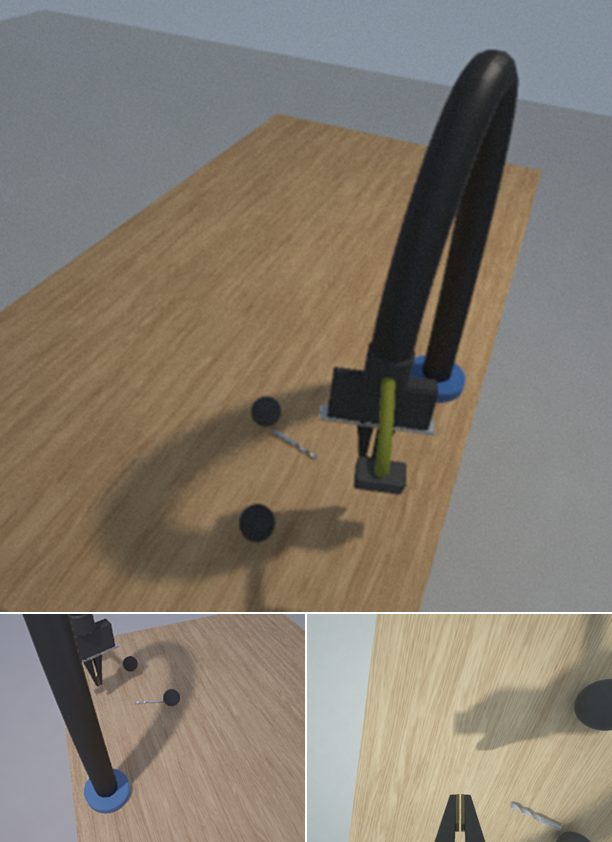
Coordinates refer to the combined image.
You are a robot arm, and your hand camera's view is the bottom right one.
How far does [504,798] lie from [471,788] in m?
0.042

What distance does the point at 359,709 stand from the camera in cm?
99.5

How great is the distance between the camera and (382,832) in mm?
216

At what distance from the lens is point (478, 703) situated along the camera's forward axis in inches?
6.41

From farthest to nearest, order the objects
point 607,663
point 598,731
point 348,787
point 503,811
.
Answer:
point 348,787 → point 503,811 → point 598,731 → point 607,663

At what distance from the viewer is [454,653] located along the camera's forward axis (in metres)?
0.148

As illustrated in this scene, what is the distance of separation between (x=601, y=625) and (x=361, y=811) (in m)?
0.307

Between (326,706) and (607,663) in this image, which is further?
(326,706)

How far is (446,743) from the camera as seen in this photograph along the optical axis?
0.176 m

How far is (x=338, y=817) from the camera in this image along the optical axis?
1.268 m

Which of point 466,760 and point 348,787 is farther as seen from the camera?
point 348,787

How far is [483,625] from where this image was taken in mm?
141

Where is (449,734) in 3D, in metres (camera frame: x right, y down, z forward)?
(-0.010, 0.007, 0.173)

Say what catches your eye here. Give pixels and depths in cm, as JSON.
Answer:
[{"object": "ball", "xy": [595, 705], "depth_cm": 13.0}]

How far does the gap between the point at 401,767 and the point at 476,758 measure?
82 millimetres

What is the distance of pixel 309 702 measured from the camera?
3.217ft

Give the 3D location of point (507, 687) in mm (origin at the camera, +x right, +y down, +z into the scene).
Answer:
(44, -37, 158)

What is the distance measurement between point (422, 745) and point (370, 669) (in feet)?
0.280
